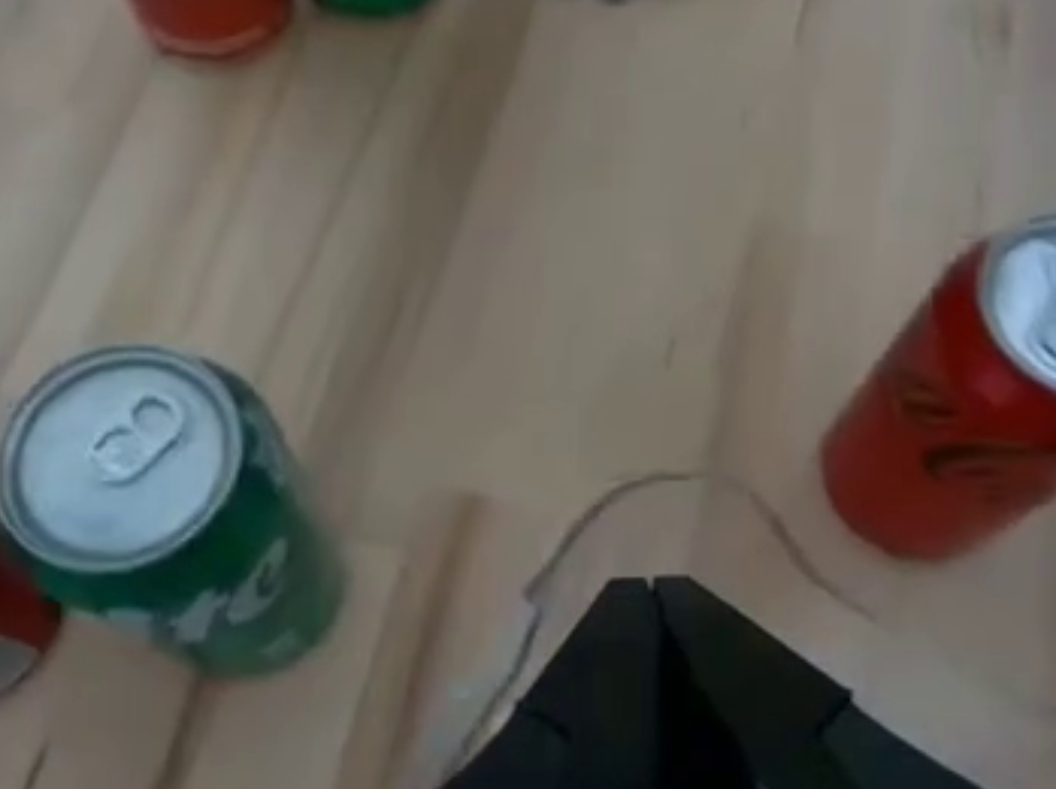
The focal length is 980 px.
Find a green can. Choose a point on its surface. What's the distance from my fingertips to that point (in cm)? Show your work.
Where the fingertips would meet: pixel (642, 624), depth ≈ 11.0 cm
Green can: pixel (164, 530), depth ≈ 21.2 cm
Ahead = object depth - fingertip depth = 21.2 - 11.0 = 10.2 cm
Right of the fingertips ≈ -9.4 cm
Down from the fingertips ≈ -0.2 cm
Distance = sqrt(ahead^2 + right^2 + down^2) = sqrt(10.2^2 + (-9.4)^2 + (-0.2)^2) = 13.9 cm
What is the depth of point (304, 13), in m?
0.419
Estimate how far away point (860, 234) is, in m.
0.389
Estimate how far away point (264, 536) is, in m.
0.235
